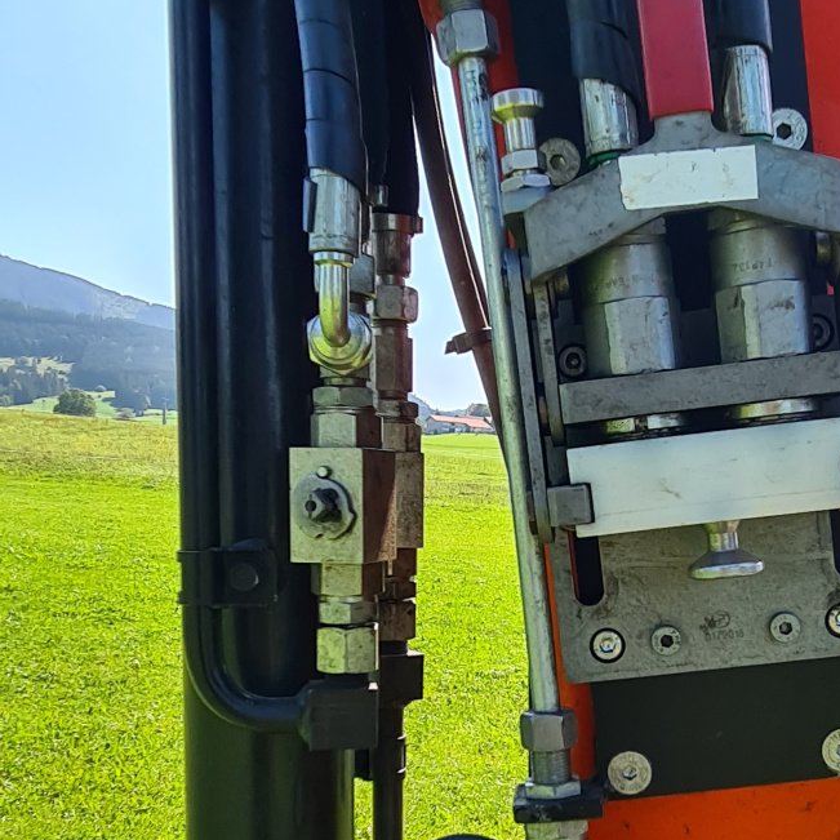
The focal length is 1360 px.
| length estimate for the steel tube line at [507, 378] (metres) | 0.259 |
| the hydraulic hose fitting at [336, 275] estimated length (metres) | 0.085 |
